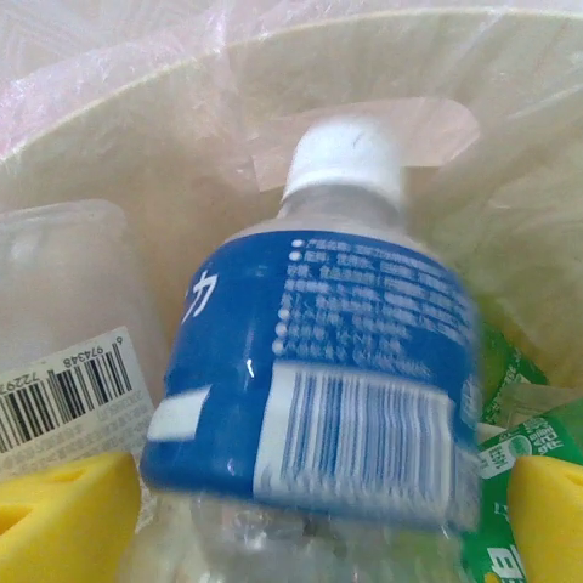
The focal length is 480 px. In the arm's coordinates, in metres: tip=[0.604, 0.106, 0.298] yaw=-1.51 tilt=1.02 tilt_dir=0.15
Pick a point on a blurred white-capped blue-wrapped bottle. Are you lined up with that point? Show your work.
Blurred white-capped blue-wrapped bottle: at (322, 364)
Where the gripper would land if it went straight down: (324, 479)
Offset right in the image ≈ 0.004 m
Offset up in the image ≈ 0.011 m
Image right, in the arm's axes = (cos(yaw), sin(yaw)) = (cos(-1.51), sin(-1.51)) = (0.061, -0.998)
Image up, in the arm's axes = (-sin(yaw), cos(yaw)) = (0.998, 0.061)
Move = offset right × image right + offset up × image up = 0.004 × (0.061, -0.998) + 0.011 × (0.998, 0.061) = (0.011, -0.003) m
Goal = tip + move = (0.604, 0.106) + (0.011, -0.003) = (0.615, 0.103) m
Length of the move = √(0.011² + (-0.003)²) = 0.011 m
Lined up (within 0.02 m)? 0.011 < 0.02, so yes
